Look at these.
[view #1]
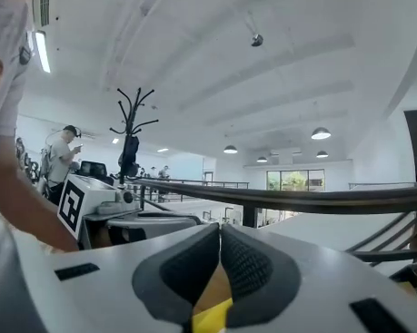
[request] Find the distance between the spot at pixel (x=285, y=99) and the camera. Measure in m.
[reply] 4.25
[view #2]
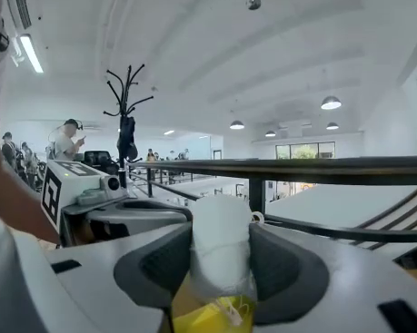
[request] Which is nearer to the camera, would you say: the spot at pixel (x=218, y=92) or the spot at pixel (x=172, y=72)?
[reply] spot at pixel (x=172, y=72)
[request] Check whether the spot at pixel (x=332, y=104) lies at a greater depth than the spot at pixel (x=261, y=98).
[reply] no
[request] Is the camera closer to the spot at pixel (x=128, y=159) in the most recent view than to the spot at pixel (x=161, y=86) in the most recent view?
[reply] yes
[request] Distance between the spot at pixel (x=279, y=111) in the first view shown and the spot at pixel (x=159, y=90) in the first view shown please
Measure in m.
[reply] 4.82
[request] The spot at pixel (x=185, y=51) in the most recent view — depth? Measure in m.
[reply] 3.31
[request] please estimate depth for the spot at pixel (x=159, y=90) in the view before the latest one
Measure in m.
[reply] 4.61
